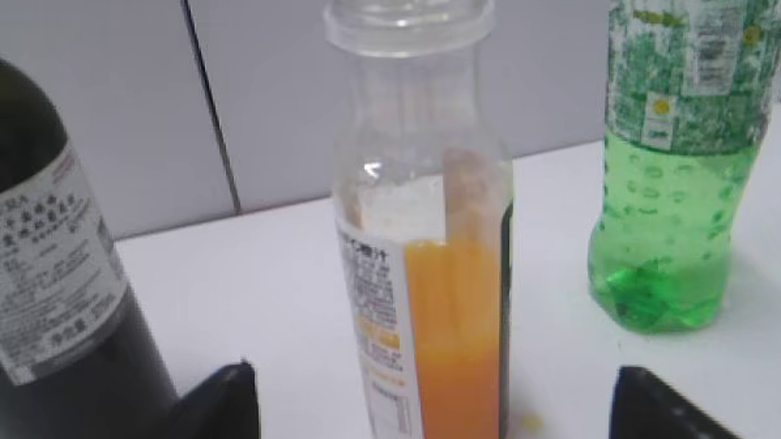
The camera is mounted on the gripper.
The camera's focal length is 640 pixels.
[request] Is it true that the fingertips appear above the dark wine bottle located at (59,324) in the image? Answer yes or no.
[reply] No
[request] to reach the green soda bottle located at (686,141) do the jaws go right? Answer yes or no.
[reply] Yes
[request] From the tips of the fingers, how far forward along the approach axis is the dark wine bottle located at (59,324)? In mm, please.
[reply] 62 mm
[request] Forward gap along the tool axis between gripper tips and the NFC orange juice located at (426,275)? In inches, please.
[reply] 2.2 in
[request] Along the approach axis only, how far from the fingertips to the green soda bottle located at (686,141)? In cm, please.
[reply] 13.1 cm
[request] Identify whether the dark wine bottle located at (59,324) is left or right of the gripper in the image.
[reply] Left
